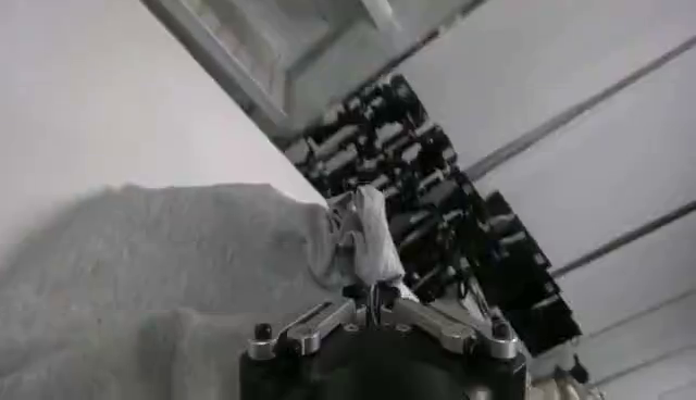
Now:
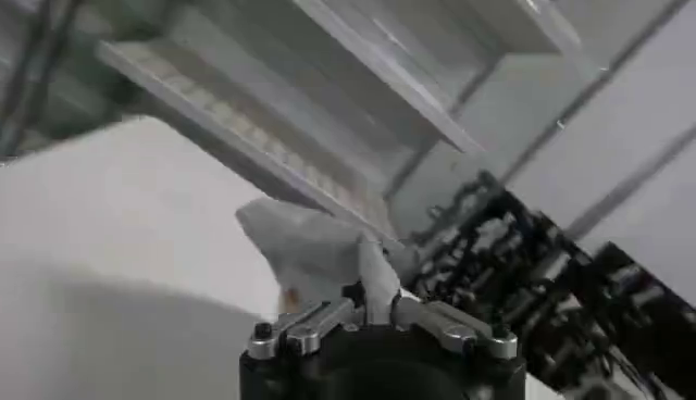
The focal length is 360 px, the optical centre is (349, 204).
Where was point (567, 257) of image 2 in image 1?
[455, 185]
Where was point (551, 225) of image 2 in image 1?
[448, 146]
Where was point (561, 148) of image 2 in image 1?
[480, 83]
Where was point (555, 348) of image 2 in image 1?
[426, 270]
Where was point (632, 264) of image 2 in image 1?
[509, 213]
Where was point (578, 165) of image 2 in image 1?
[490, 106]
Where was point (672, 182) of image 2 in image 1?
[562, 145]
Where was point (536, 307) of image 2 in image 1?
[416, 227]
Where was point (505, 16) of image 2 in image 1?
out of view
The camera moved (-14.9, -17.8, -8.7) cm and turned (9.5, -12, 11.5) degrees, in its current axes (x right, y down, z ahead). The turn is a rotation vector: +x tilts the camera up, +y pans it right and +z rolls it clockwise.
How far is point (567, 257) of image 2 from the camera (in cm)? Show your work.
In image 1: (455, 185)
Lens distortion: small
With the camera's turn undone = (455, 185) rotated by (-9.5, 12, -11.5) degrees = (543, 215)
Shift in y = 215 - 257 = -42 px
Pixels from centre = 215 - 204 = 11 px
Depth = (focal length * move down - pixels from centre * move ahead) / shift = (360 * (-17.8) - 11 * (-8.7)) / (-42) = (-6408 - (-95.7)) / (-42) = -6312.3 / (-42) = 150.3 cm
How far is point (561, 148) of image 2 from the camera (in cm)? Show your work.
In image 1: (480, 83)
Lens distortion: small
With the camera's turn undone = (480, 83) rotated by (-9.5, 12, -11.5) degrees = (541, 106)
Shift in y = 106 - 148 = -42 px
Pixels from centre = 106 - 204 = -98 px
Depth = (focal length * move down - pixels from centre * move ahead) / shift = (360 * (-17.8) - (-98) * (-8.7)) / (-42) = (-6408 - 852.6) / (-42) = -7260.6 / (-42) = 172.9 cm
